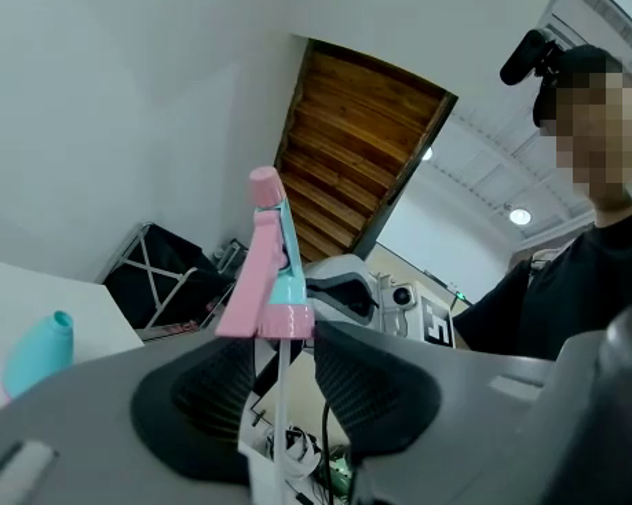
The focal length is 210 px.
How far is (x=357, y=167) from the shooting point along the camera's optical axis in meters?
1.76

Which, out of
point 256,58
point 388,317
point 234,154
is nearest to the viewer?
point 388,317

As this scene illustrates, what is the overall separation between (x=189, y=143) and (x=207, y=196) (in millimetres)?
537

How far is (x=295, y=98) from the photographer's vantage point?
1.57m

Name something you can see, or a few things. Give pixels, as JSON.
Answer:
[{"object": "pink collar", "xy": [287, 319]}, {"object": "teal bottle", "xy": [39, 350]}, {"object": "dip tube", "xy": [282, 425]}]

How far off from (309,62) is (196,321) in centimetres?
257.3

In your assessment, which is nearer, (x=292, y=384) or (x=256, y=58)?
(x=256, y=58)

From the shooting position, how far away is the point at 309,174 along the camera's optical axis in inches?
81.00

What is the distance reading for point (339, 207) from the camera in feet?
7.19

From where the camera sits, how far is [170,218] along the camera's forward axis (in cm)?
129.1

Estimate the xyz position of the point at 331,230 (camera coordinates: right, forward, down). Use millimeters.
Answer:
(177, 2387, -252)

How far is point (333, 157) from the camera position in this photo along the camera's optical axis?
5.917 feet

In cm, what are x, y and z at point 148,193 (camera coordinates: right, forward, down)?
(-103.4, 99.3, -34.3)

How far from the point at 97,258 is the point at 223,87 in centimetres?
137.3

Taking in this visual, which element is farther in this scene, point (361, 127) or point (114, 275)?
point (361, 127)

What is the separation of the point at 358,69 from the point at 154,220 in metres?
1.94

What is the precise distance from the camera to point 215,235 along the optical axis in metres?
2.01

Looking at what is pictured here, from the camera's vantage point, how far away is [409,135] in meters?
1.44
